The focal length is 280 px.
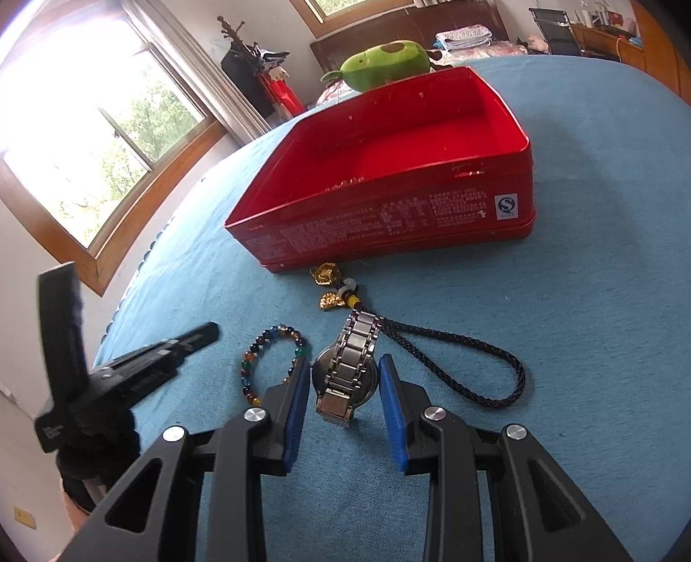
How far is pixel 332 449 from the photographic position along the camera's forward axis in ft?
0.47

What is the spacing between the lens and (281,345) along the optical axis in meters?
0.21

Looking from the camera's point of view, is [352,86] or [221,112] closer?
[352,86]

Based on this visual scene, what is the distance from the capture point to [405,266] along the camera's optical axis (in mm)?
196

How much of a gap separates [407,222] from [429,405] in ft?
0.41

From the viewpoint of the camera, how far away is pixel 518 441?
0.193 ft

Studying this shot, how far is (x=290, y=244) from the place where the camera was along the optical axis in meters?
0.23

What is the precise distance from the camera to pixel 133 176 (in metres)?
1.20

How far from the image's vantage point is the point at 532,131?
21.4cm

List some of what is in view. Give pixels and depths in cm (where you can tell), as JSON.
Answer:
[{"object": "dark braided cord", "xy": [520, 371]}, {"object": "steel watch", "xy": [344, 381], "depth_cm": 11.5}, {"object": "gold charm", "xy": [330, 301], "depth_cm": 20.6}, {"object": "open red tin", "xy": [389, 224], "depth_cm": 18.3}]

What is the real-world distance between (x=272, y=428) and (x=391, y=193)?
0.14m

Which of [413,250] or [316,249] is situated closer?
[413,250]

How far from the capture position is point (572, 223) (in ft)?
0.48

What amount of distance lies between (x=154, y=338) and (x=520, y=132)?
18.75 inches

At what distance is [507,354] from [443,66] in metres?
0.55

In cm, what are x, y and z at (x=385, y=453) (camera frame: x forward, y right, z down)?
(12.8, 2.2, 9.4)

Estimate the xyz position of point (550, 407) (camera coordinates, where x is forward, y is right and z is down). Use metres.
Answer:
(0.100, 0.105, 0.063)

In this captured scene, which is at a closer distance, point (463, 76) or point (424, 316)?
point (424, 316)
